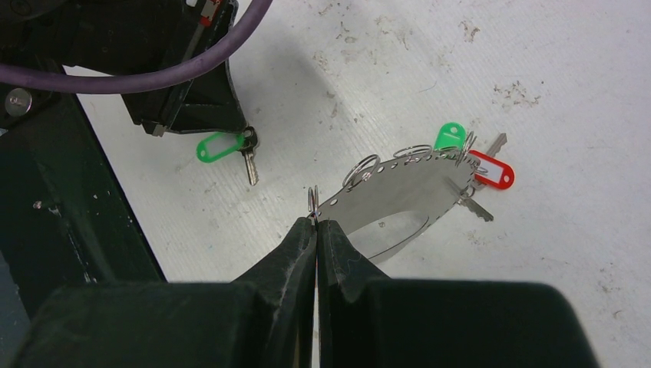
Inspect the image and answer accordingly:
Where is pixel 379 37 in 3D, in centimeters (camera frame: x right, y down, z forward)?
(5.2, -13.4, 30.3)

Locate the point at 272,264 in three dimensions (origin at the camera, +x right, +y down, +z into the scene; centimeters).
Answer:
(-1.4, 2.2, 9.1)

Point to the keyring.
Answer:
[399, 191]

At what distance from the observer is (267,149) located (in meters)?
0.304

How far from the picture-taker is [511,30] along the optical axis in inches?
11.39

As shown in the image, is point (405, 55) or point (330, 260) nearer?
point (330, 260)

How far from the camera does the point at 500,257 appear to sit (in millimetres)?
271

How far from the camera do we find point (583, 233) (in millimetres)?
266

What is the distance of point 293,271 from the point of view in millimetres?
86

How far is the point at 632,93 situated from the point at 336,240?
12.31 inches

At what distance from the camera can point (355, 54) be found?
30.4 centimetres

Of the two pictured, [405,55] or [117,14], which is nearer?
[117,14]

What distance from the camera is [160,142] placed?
31.8 cm

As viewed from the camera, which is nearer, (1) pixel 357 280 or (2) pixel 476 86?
(1) pixel 357 280

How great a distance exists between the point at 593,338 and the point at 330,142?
26.2cm

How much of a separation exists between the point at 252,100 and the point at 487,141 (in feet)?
0.694

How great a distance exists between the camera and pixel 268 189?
0.300 m

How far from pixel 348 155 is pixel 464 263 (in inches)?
5.22
